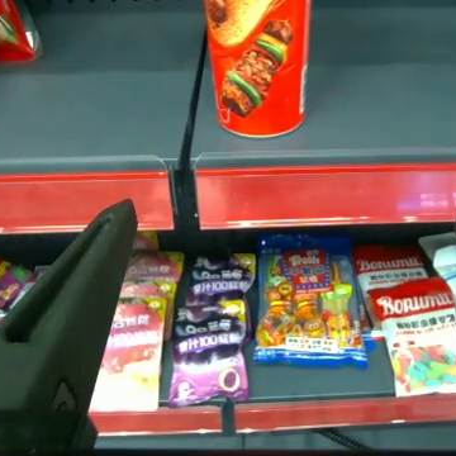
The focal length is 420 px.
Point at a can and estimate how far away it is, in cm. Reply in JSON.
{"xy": [259, 29], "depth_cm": 24.1}
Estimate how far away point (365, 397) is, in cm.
57.4
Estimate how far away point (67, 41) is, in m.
0.419
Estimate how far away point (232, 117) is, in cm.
28.7
